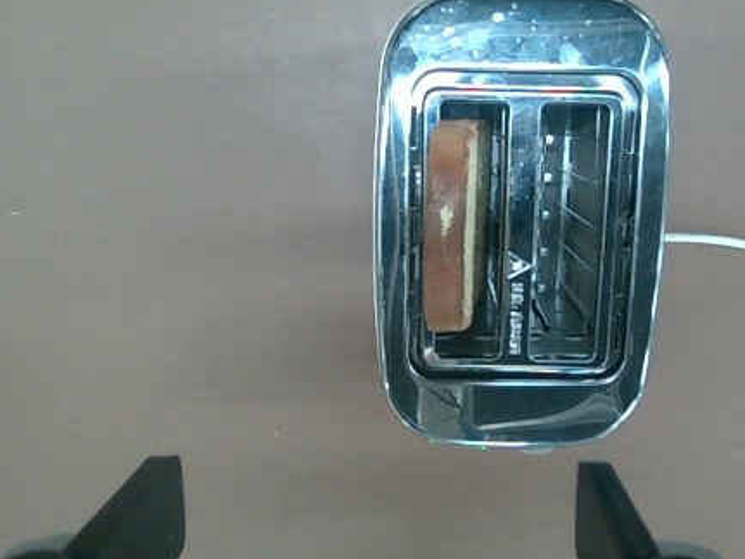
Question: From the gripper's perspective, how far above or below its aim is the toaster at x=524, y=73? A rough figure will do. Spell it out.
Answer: one hundred nineteen millimetres up

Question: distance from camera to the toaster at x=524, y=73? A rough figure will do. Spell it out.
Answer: three hundred thirty-seven millimetres

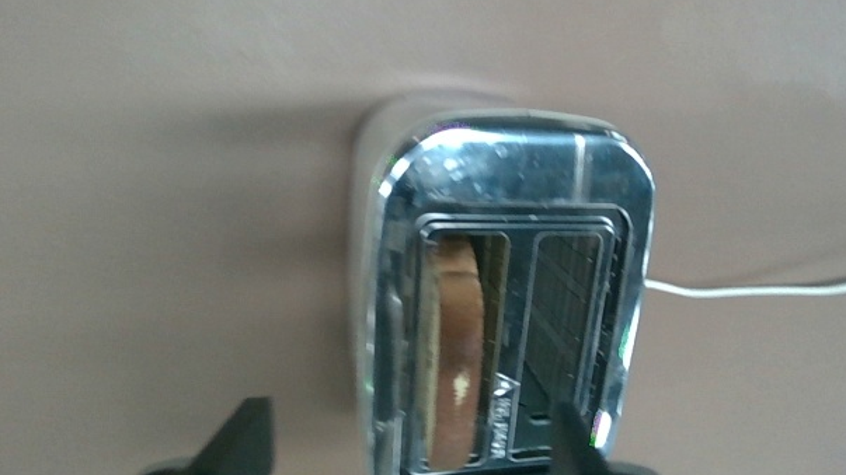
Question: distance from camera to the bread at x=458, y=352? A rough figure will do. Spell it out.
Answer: two hundred thirty-seven millimetres

